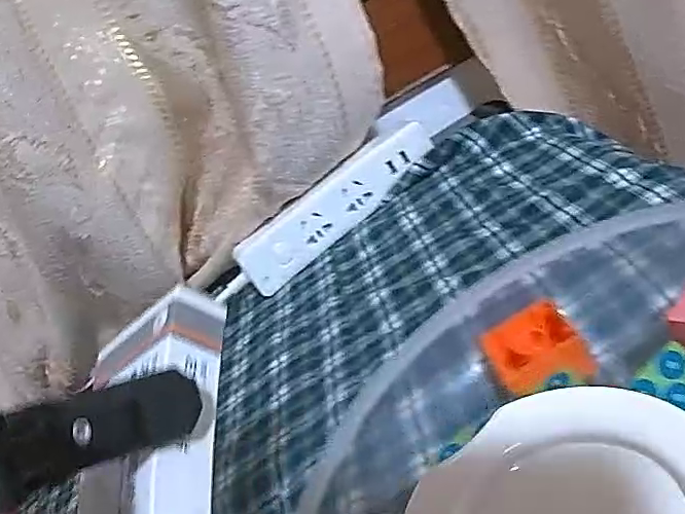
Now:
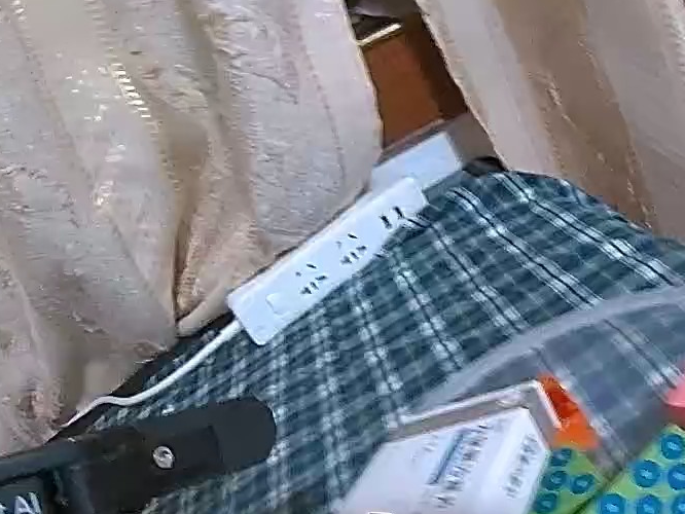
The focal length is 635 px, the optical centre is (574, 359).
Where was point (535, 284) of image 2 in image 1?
[539, 216]
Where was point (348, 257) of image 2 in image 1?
[353, 204]
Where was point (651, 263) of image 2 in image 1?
[657, 189]
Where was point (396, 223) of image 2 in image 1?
[402, 168]
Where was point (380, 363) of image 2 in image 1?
[382, 303]
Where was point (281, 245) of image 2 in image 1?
[285, 194]
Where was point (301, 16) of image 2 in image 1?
out of view
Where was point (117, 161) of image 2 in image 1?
[119, 123]
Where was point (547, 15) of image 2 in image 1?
out of view
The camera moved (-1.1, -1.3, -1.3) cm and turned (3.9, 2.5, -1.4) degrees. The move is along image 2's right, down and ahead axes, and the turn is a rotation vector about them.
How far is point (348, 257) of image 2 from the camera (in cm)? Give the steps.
Same point in image 1: (353, 204)
Lens distortion: too large to triangulate
Depth by eye ~ 48.7 cm
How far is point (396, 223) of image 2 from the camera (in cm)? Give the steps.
Same point in image 1: (402, 168)
Lens distortion: too large to triangulate
Depth by eye ~ 50.7 cm
